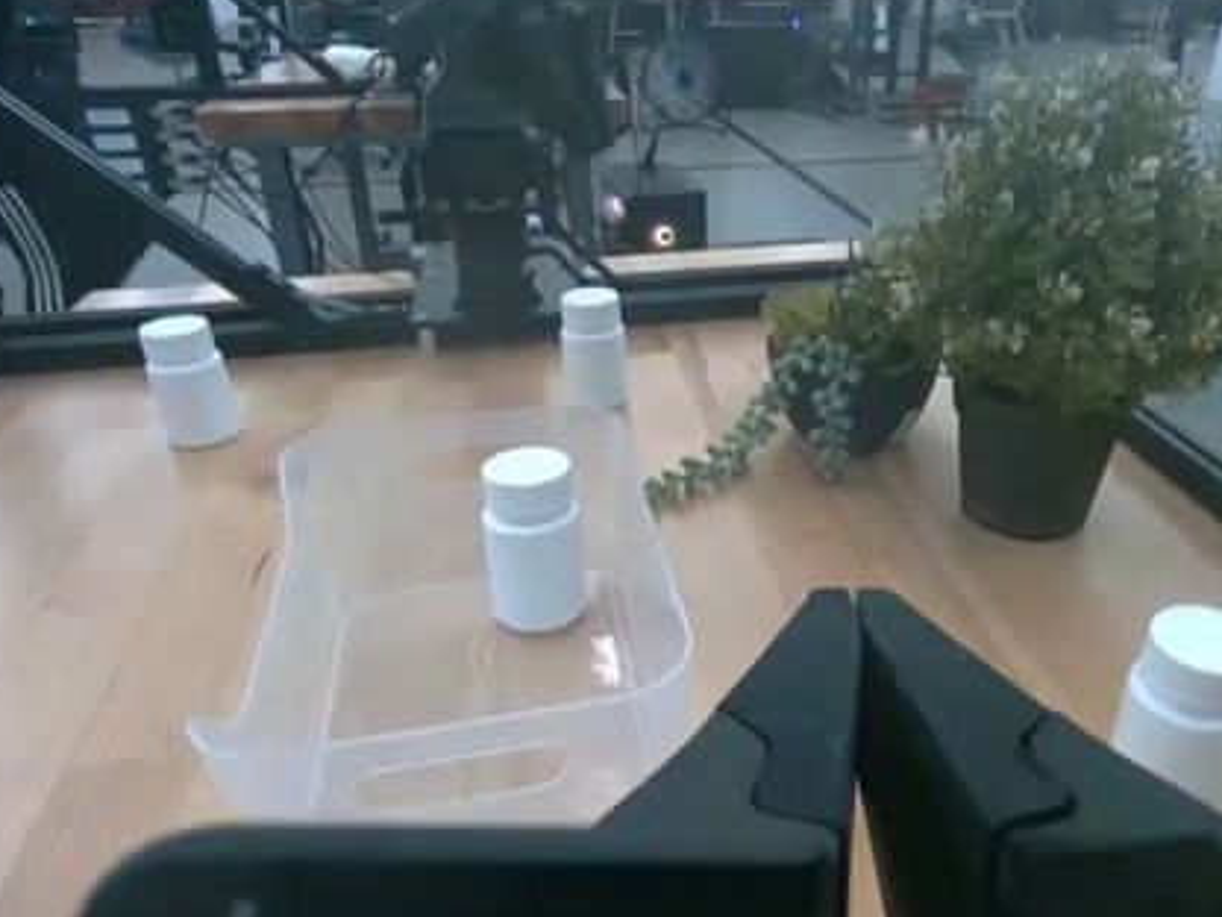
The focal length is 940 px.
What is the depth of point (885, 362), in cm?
50.2
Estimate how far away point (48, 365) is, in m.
0.649
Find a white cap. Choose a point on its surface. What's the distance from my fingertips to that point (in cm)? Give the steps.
Where the fingertips would meet: pixel (843, 648), depth ~ 10.9 cm
White cap: pixel (1202, 665), depth ~ 28.6 cm
Forward = object depth - fingertip depth = 28.6 - 10.9 = 17.7 cm
Right of the fingertips ~ 12.7 cm
Down from the fingertips ~ 3.6 cm
Distance = sqrt(forward**2 + right**2 + down**2) = sqrt(17.7**2 + 12.7**2 + 3.6**2) = 22.1 cm
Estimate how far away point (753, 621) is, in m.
0.415
